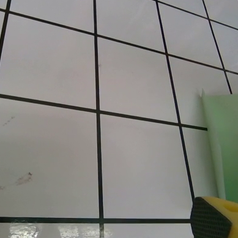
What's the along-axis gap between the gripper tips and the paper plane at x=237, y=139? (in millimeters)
186 millimeters

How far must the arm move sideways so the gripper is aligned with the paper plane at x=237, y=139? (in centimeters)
Right: 18.4 centimeters

